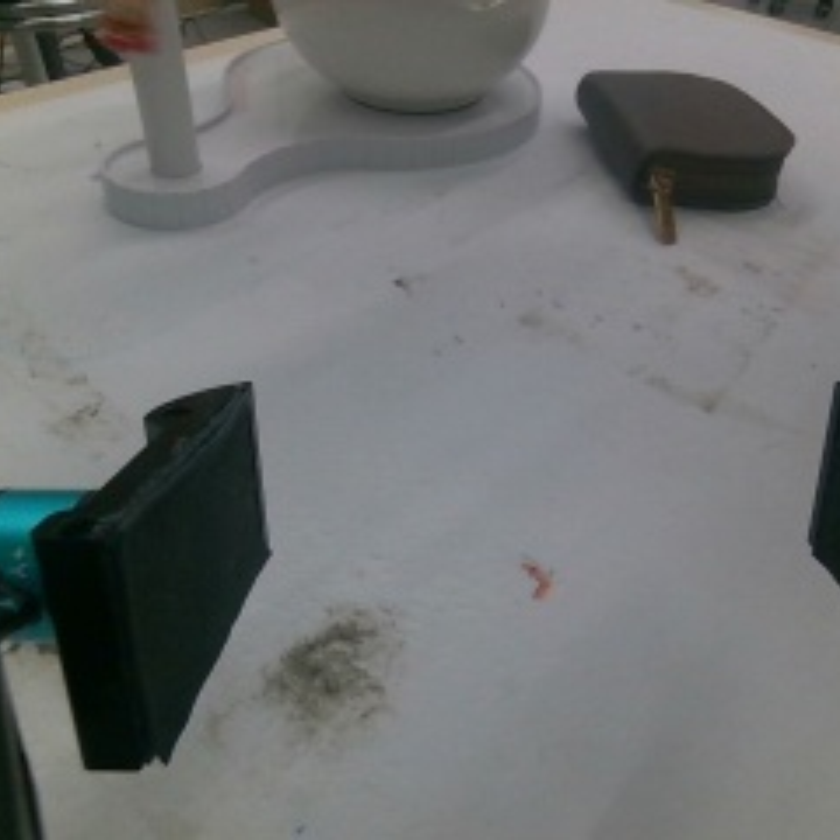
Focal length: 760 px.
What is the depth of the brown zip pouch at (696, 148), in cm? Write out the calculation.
Physical span ≈ 8.8 cm
Edges: (596, 148), (789, 148)
Apparent span = 789 - 596 = 193 px
Distance from the camera = focal length × physical span / apparent span = 760 × 8.8 / 193 = 34.7 cm
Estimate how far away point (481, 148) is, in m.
0.37
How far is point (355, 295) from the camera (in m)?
0.28
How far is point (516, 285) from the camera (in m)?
0.29
